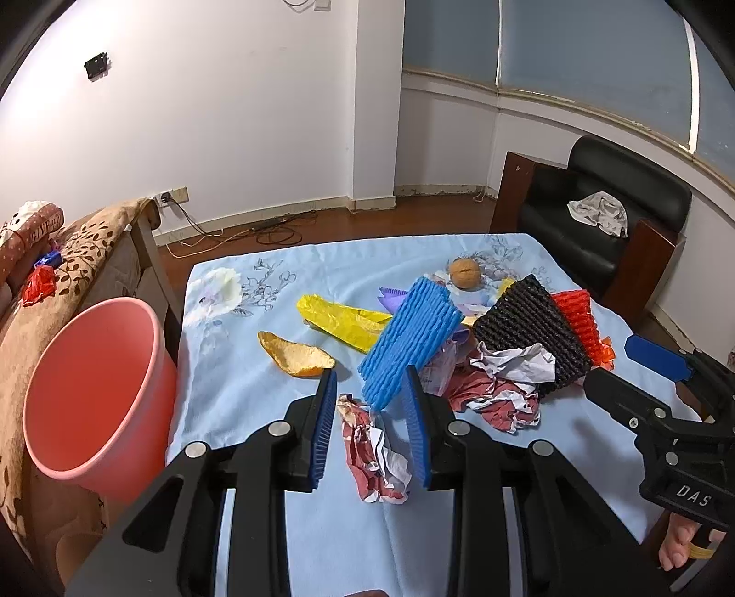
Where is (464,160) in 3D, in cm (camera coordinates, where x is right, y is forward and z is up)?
(76.7, 196.5, 114.3)

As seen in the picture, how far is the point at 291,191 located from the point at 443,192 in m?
1.202

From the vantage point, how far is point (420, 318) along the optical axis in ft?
0.587

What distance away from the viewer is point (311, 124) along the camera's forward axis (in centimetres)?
135.7

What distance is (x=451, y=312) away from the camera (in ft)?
0.537

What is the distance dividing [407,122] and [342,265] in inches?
69.49

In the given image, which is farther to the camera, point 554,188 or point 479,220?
point 479,220

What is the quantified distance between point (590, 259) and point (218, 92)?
6.221ft

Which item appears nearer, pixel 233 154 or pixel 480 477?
pixel 480 477

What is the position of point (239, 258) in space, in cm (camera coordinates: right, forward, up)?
(-16.7, 33.8, 5.8)

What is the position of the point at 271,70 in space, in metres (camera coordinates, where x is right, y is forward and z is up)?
(-0.518, 1.059, 1.240)

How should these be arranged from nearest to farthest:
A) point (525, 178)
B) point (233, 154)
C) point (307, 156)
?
1. point (525, 178)
2. point (233, 154)
3. point (307, 156)

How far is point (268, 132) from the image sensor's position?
1.292 metres

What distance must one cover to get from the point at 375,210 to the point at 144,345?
1.655 meters

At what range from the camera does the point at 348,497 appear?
155 mm

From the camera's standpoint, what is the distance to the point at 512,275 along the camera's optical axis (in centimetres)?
35.9

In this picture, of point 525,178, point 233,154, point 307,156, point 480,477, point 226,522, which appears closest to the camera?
point 480,477

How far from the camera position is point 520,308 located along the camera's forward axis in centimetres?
21.1

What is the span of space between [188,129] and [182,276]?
31.91 inches

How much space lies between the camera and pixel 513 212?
46.68 inches

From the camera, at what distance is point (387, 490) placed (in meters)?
0.154

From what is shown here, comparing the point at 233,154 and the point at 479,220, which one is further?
the point at 479,220

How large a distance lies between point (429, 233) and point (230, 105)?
4.452ft
